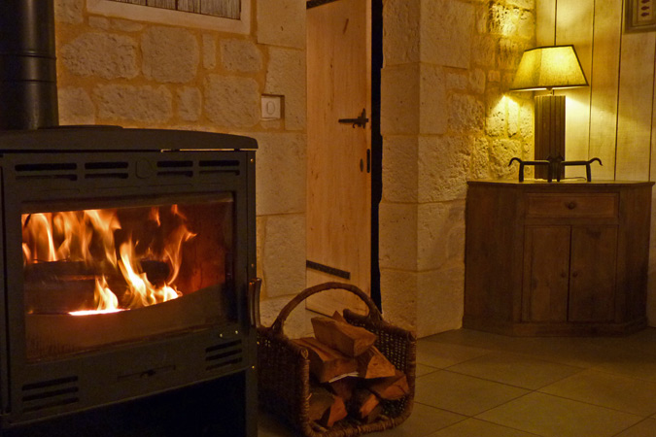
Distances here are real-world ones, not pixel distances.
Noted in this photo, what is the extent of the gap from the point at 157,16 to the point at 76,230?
104 centimetres

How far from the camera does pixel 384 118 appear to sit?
371 centimetres

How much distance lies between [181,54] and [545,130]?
220 cm

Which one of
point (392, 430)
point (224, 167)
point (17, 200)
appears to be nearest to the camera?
point (17, 200)

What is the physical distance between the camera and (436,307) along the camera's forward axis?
3742 mm

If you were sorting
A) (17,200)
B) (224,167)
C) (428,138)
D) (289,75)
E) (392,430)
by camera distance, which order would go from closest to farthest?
1. (17,200)
2. (224,167)
3. (392,430)
4. (289,75)
5. (428,138)

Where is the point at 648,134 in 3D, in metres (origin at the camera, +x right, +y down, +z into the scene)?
(1.69, -0.44, 3.86)

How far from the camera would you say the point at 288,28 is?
2895 millimetres

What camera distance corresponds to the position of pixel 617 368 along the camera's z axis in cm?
317

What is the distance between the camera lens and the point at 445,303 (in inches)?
149

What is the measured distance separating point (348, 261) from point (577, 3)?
1.92m

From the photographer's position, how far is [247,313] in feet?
6.62

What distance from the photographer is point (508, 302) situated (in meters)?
3.71

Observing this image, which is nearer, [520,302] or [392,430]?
[392,430]

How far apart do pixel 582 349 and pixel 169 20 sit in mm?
2386

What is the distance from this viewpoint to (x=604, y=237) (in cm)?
368

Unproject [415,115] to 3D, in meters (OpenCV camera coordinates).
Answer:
(0.42, -0.50, 3.55)

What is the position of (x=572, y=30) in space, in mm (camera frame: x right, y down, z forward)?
(1374, -1055, 4109)

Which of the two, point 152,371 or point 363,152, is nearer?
point 152,371

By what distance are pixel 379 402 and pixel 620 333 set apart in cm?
179

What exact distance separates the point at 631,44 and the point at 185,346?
3080 millimetres

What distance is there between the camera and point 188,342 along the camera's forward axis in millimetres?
1898

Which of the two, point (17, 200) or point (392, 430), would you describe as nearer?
point (17, 200)
